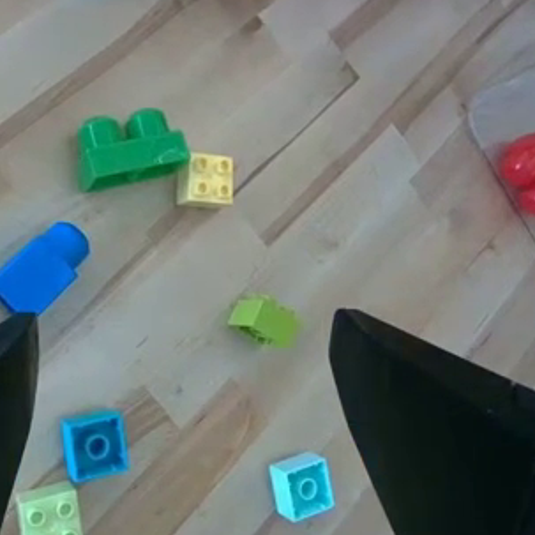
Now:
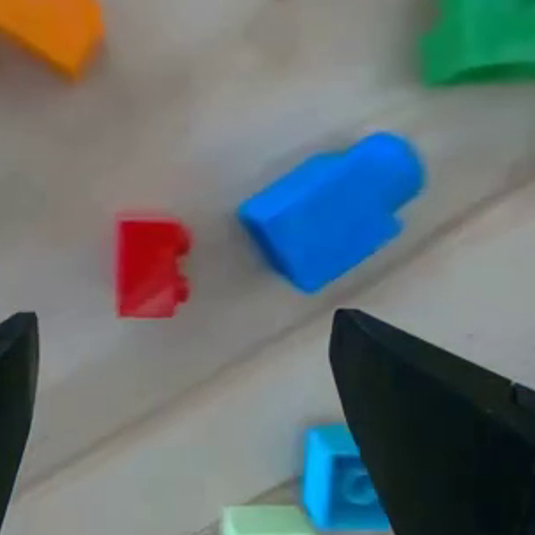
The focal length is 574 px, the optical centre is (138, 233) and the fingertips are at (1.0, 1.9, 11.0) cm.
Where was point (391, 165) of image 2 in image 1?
[66, 240]
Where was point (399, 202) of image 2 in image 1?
[77, 261]
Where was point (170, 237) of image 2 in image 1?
out of view
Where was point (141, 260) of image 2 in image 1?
out of view
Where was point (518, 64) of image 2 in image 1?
[124, 174]
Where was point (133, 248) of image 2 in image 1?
out of view
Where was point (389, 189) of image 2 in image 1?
[67, 255]
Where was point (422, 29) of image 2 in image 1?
[77, 160]
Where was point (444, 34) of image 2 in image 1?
[82, 162]
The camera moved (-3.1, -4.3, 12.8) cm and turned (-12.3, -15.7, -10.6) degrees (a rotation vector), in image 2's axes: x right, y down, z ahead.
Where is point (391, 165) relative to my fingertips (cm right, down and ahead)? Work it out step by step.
Same point in image 1: (66, 240)
Lens distortion: small
Without the rotation = (66, 240) rotated by (12.3, 15.7, 10.6) degrees = (236, 116)
Parallax in x = 236 - 391 = -155 px
Pixels from centre = 236 - 138 = 98 px
Depth = (focal length * move right - pixels from centre * move ahead) / parallax = (574 * (-3.1) - 98 * 12.8) / (-155) = (-1779.4 - 1254.4) / (-155) = -3033.8 / (-155) = 19.6 cm
Right of the camera = (x - centre x) * depth / focal length = (391 - 138) * 19.6 / 574 = 8.6 cm
Down from the camera = (y - centre y) * depth / focal length = (165 - 233) * 19.6 / 574 = -2.3 cm
Offset = (right, down, depth) - fingertips = (8.6, -2.3, 19.6) - (1.0, 1.9, 11.0) = (7.6, -4.2, 8.6) cm
Between the fingers? no
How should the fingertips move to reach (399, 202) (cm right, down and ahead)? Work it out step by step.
Same point in image 1: (77, 261)
Lens distortion: small
Without the rotation = (77, 261) rotated by (12.3, 15.7, 10.6) degrees = (243, 139)
Parallax in x = 243 - 399 = -156 px
Pixels from centre = 243 - 138 = 105 px
Depth = (focal length * move right - pixels from centre * move ahead) / parallax = (574 * (-3.1) - 105 * 12.8) / (-156) = (-1779.4 - 1344) / (-156) = -3123.4 / (-156) = 20.0 cm
Right of the camera = (x - centre x) * depth / focal length = (399 - 138) * 20.0 / 574 = 9.1 cm
Down from the camera = (y - centre y) * depth / focal length = (202 - 233) * 20.0 / 574 = -1.1 cm
Offset = (right, down, depth) - fingertips = (9.1, -1.1, 20.0) - (1.0, 1.9, 11.0) = (8.1, -3.0, 9.0) cm
Between the fingers? no
